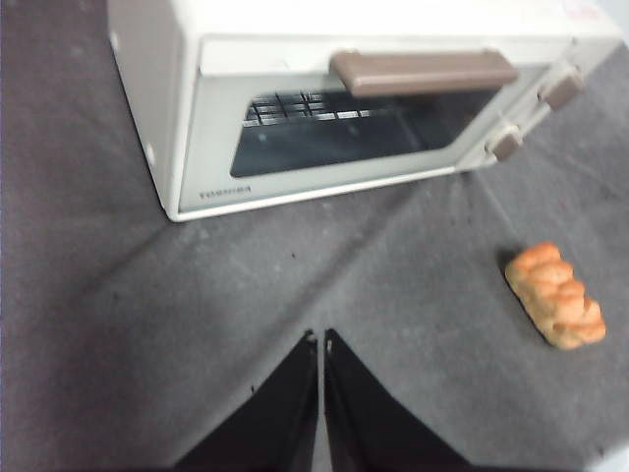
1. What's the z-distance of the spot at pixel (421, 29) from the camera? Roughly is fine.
Depth: 26 cm.
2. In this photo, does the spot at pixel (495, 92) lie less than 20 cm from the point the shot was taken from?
No
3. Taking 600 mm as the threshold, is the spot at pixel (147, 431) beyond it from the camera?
No
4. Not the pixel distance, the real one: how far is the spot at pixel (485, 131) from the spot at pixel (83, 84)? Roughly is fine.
I get 39 cm.
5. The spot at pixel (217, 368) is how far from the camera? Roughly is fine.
33 cm or so.
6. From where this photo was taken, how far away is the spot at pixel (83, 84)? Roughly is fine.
It's 42 cm away.
